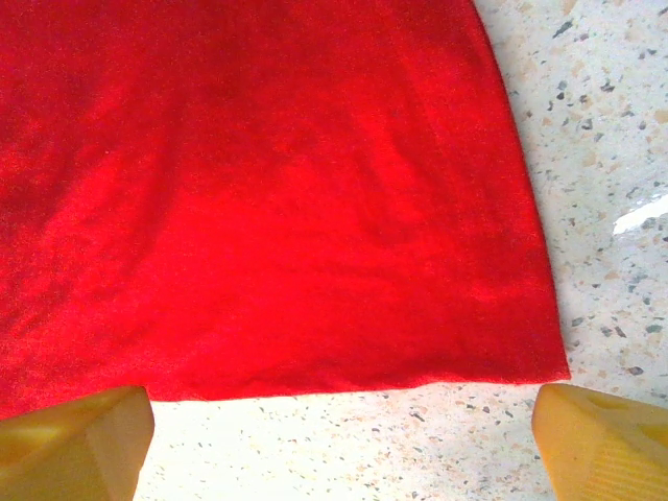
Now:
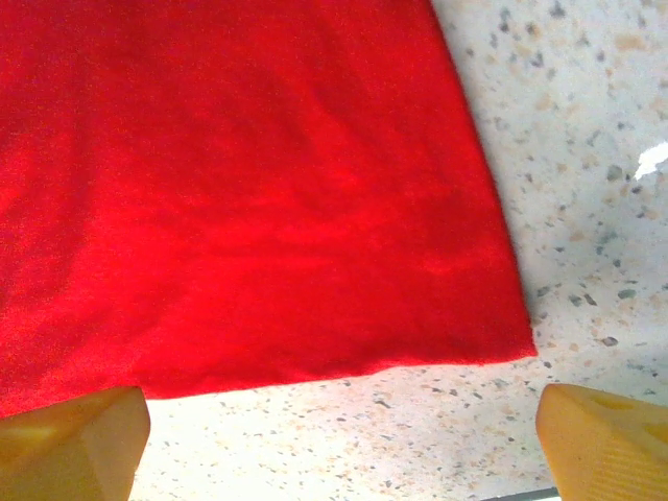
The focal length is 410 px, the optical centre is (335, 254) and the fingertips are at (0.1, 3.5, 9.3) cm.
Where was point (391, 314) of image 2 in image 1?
[436, 333]
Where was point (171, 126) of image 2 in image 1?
[253, 156]
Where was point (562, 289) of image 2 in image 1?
[595, 321]
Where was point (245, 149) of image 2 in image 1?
[318, 181]
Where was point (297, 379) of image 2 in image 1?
[341, 389]
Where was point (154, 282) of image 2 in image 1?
[215, 291]
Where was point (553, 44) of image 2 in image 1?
[601, 112]
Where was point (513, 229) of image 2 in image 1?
[554, 265]
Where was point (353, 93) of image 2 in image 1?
[425, 141]
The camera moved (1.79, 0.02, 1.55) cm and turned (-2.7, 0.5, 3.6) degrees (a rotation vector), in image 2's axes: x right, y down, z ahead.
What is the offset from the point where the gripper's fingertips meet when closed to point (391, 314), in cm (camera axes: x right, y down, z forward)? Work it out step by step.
Same point in image 1: (436, 333)
Lens distortion: small
With the camera's turn undone = (436, 333) rotated by (2.7, -0.5, -3.6) degrees = (436, 307)
Disparity in x = 436 - 391 = 45 px
Pixels from centre = 436 - 335 = 101 px
Depth = (focal length * move right - pixels from centre * move ahead) / disparity = (410 * 1.79 - 101 * 1.55) / 45 = (733.9 - 156.55) / 45 = 577.35 / 45 = 12.8 cm
Right of the camera = (x - centre x) * depth / focal length = (391 - 335) * 12.8 / 410 = 1.7 cm
Down from the camera = (y - centre y) * depth / focal length = (314 - 254) * 12.8 / 410 = 1.9 cm
From the fingertips = (right, down, depth) - fingertips = (1.7, 1.9, 12.8) - (0.1, 3.5, 9.3) = (1.6, -1.6, 3.5) cm
Would closing now pinch that exact spot? no
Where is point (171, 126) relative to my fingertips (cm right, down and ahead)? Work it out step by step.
Same point in image 1: (253, 156)
Lens distortion: small
With the camera's turn undone = (253, 156) rotated by (2.7, -0.5, -3.6) degrees = (242, 141)
Disparity in x = 242 - 171 = 71 px
Pixels from centre = 242 - 335 = -93 px
Depth = (focal length * move right - pixels from centre * move ahead) / disparity = (410 * 1.79 - (-93) * 1.55) / 71 = (733.9 - (-144.15)) / 71 = 878.05 / 71 = 12.4 cm
Right of the camera = (x - centre x) * depth / focal length = (171 - 335) * 12.4 / 410 = -5.0 cm
Down from the camera = (y - centre y) * depth / focal length = (126 - 254) * 12.4 / 410 = -3.9 cm
From the fingertips = (right, down, depth) - fingertips = (-5.0, -3.9, 12.4) - (0.1, 3.5, 9.3) = (-5.1, -7.4, 3.1) cm
Would closing now pinch that exact spot? no
